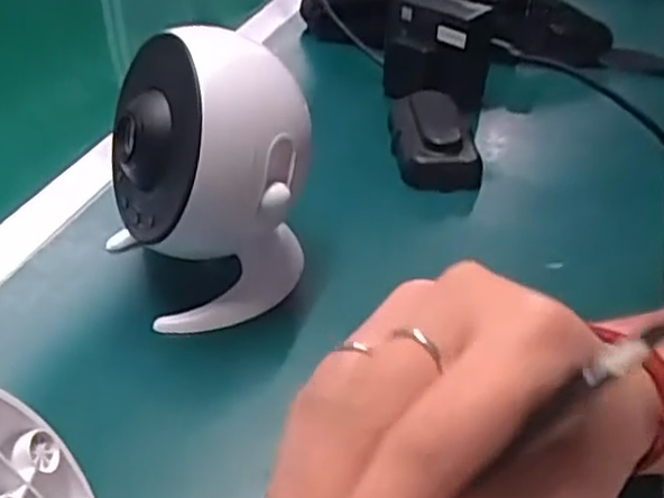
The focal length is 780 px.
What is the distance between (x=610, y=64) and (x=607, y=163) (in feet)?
0.512

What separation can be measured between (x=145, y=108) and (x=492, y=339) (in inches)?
9.77

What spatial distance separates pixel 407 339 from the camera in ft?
0.641

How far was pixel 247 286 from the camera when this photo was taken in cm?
42.3

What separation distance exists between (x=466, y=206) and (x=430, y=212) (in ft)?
0.078

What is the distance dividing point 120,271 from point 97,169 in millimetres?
95

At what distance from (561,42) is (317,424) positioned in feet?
1.866

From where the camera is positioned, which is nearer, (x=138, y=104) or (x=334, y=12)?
(x=138, y=104)

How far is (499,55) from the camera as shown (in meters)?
0.620

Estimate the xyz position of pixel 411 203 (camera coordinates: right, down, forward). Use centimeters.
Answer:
(5.0, -2.9, 52.7)

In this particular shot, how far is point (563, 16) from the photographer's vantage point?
706 millimetres

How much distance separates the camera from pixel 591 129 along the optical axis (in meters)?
0.615

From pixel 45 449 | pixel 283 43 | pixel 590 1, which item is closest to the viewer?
pixel 45 449

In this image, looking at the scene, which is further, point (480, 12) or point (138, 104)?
point (480, 12)

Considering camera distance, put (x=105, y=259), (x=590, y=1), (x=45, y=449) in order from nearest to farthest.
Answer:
(x=45, y=449)
(x=105, y=259)
(x=590, y=1)

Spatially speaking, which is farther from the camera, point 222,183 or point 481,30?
point 481,30

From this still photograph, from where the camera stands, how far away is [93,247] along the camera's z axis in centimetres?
46.6

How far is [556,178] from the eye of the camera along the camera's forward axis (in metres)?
0.553

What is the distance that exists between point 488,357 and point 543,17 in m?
0.566

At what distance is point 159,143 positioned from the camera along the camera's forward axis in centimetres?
38.1

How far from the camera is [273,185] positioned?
0.378 meters

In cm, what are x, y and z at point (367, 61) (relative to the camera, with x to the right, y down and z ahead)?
(2.7, -15.7, 68.5)

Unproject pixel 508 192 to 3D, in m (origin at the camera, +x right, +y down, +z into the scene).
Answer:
(0.113, -0.036, 0.540)
